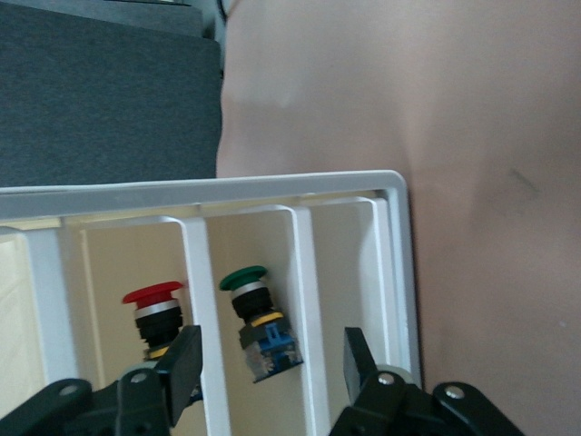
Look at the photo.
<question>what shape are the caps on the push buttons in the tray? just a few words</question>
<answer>round, like a mushroom</answer>
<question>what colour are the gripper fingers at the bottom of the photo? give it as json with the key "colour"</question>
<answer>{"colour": "black"}</answer>
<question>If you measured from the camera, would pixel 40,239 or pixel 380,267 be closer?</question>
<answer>pixel 40,239</answer>
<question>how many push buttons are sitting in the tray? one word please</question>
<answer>two</answer>
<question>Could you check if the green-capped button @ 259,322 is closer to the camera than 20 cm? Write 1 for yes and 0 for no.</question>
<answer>0</answer>
